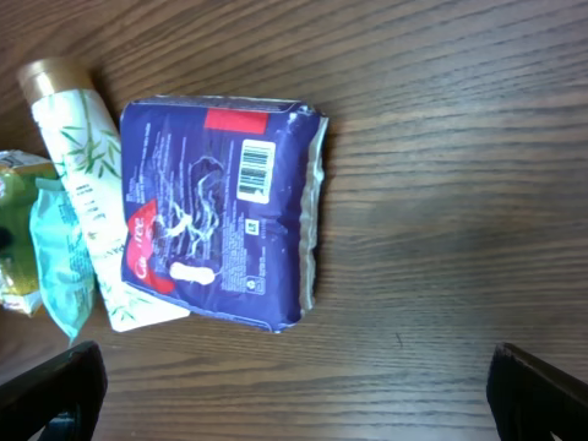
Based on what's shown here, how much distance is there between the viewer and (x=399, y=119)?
9.39 inches

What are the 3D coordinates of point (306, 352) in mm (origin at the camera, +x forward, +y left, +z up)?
(285, -9, -94)

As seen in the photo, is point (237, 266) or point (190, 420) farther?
point (190, 420)

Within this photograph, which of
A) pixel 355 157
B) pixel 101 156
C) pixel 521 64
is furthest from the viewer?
pixel 101 156

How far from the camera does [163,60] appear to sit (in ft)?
0.972

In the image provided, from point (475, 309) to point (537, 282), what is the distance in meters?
0.037

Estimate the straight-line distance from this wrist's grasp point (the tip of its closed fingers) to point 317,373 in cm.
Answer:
20.3

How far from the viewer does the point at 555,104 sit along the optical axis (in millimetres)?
208

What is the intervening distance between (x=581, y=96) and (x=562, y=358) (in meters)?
0.144

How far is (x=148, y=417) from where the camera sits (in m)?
0.354

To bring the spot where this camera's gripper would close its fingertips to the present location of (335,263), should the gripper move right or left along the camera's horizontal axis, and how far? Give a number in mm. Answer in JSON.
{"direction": "right", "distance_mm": 28}

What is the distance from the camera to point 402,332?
25.6 centimetres

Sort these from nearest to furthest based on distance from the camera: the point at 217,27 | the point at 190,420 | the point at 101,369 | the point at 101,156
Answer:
the point at 101,369 < the point at 217,27 < the point at 101,156 < the point at 190,420

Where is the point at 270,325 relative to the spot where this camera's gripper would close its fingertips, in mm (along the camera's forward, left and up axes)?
(137, 14, -27)

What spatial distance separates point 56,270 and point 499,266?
307mm

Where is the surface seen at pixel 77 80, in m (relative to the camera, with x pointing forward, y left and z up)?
(0.293, 0.161, 0.104)

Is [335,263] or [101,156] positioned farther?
[101,156]

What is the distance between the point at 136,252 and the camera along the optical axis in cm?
25.3

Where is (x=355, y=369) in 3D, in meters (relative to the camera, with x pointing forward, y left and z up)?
(0.272, -0.042, -0.102)

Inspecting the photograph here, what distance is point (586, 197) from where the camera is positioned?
0.208 metres

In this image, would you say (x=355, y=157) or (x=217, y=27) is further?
(x=217, y=27)

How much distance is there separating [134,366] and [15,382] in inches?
12.30

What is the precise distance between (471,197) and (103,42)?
0.299 meters

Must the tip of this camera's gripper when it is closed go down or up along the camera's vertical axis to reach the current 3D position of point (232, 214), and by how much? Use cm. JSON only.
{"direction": "up", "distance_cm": 3.7}

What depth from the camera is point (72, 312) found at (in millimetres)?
305

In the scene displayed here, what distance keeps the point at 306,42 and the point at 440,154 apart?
0.362 ft

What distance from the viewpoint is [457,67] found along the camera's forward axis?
0.731ft
